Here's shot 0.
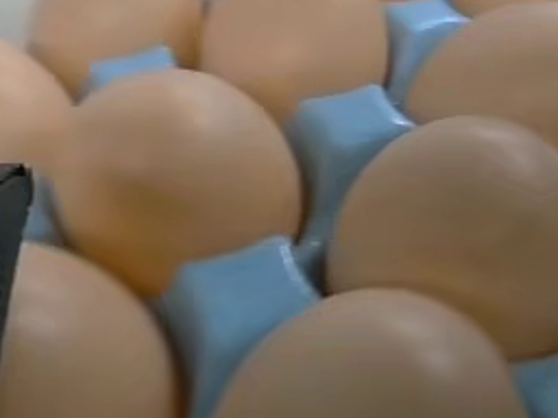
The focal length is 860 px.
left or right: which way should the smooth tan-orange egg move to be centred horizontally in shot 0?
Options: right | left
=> right
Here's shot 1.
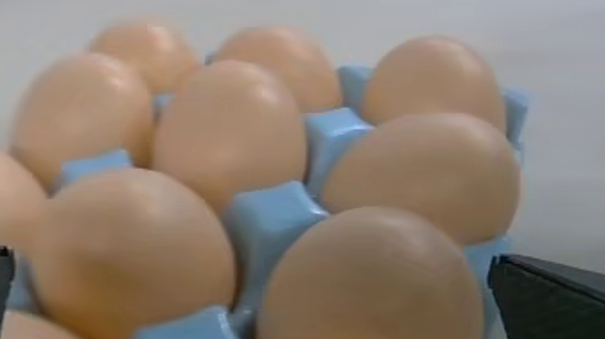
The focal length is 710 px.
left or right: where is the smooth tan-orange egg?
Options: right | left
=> left
